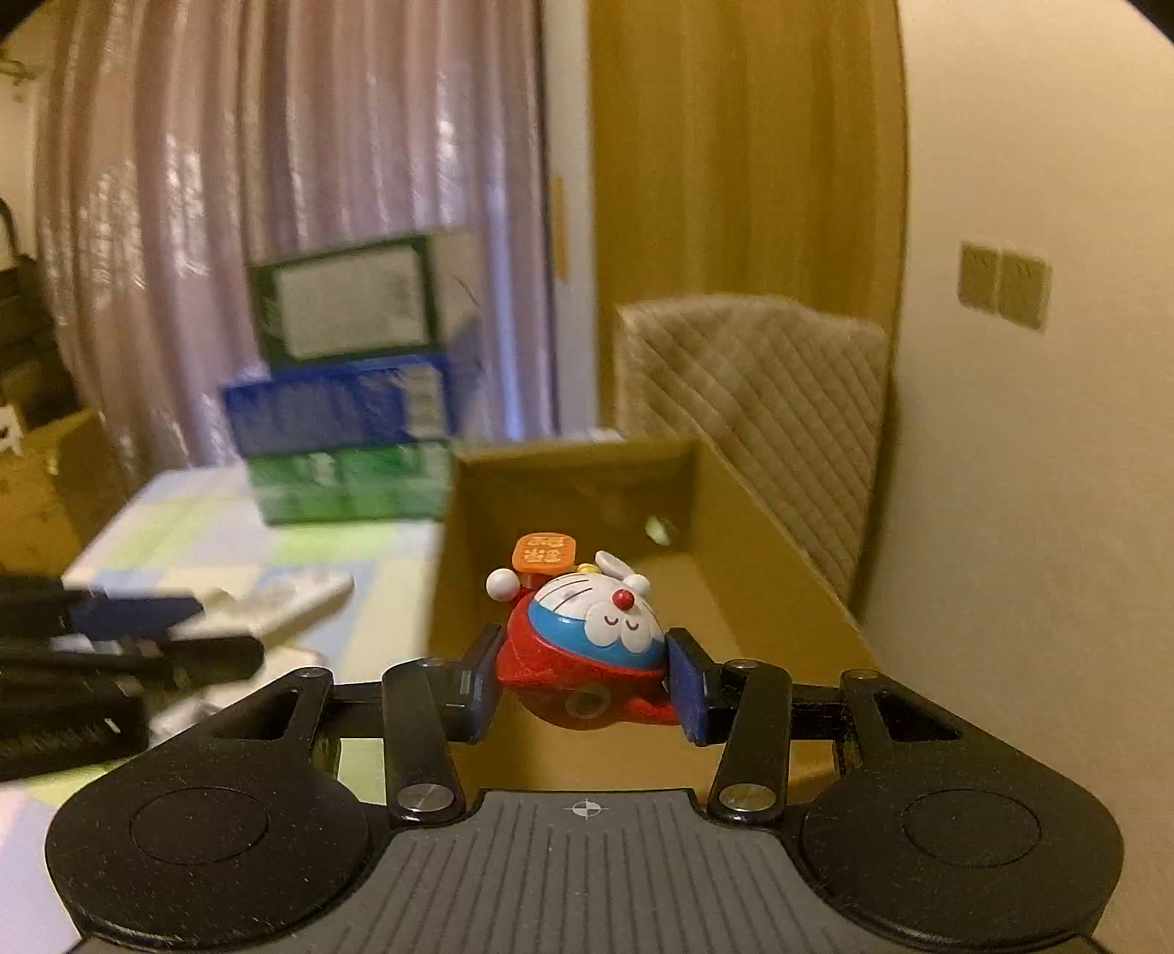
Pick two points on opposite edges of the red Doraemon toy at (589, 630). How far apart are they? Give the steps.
Real size ≈ 3.7 cm
Opposite edges: (504, 640), (659, 622)
Apparent size = sqrt((659 - 504)^2 + (640 - 622)^2) = 156 px
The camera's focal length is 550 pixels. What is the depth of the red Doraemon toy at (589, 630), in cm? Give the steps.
Distance from the camera = focal length * real size / apparent size = 550 * 3.7 / 156 = 13.0 cm
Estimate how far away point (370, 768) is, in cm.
32.6
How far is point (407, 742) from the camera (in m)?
0.069
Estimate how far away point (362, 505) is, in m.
0.587
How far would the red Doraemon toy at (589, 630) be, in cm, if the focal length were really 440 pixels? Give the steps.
Distance from the camera = focal length * real size / apparent size = 440 * 3.7 / 156 = 10.4 cm
